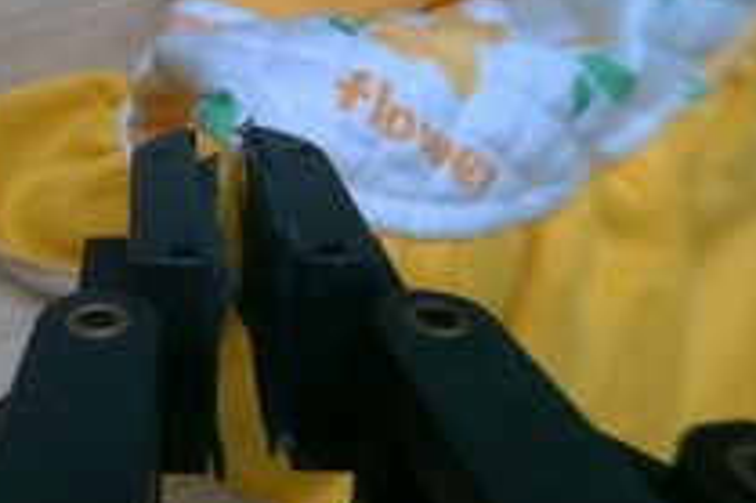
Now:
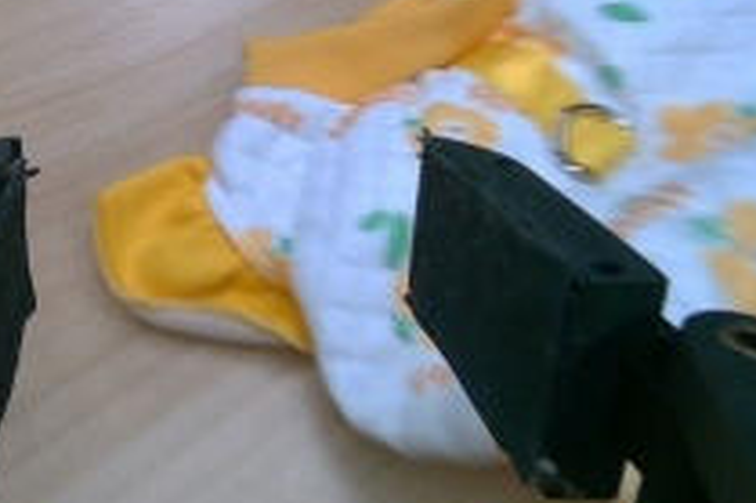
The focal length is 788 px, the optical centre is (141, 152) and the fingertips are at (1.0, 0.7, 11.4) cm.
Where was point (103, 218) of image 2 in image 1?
out of view
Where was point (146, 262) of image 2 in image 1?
[31, 201]
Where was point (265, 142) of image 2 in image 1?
[197, 70]
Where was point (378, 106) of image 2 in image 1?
[336, 46]
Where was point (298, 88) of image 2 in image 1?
[250, 10]
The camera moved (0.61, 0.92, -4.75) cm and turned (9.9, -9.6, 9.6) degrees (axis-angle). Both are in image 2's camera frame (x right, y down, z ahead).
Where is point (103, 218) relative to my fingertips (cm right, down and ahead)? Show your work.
Match in image 1: out of view, so can't triangulate
Depth by eye ≈ 21.5 cm
Right of the camera = (x - centre x) * depth / focal length = (103 - 141) * 21.5 / 788 = -1.0 cm
Down from the camera = (y - centre y) * depth / focal length = (218 - 152) * 21.5 / 788 = 1.8 cm
Offset = (right, down, depth) - fingertips = (-1.0, 1.8, 21.5) - (1.0, 0.7, 11.4) = (-2.0, 1.1, 10.1) cm
Would the fingertips close on that exact spot? no
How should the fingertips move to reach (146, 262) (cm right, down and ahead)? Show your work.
Match in image 1: (31, 201)
Lens distortion: small
Without the rotation = (31, 201) rotated by (-9.9, 9.6, -9.6) degrees = (184, 346)
Disparity in y = 346 - 262 = 84 px
Pixels from centre = 346 - 152 = 194 px
Depth = (focal length * move down - pixels from centre * move ahead) / disparity = (788 * 0.92 - 194 * (-4.75)) / 84 = (724.96 - (-921.5)) / 84 = 1646.46 / 84 = 19.6 cm
Right of the camera = (x - centre x) * depth / focal length = (146 - 141) * 19.6 / 788 = 0.1 cm
Down from the camera = (y - centre y) * depth / focal length = (262 - 152) * 19.6 / 788 = 2.7 cm
Offset = (right, down, depth) - fingertips = (0.1, 2.7, 19.6) - (1.0, 0.7, 11.4) = (-0.9, 2.0, 8.2) cm
Would the fingertips close on that exact spot? no
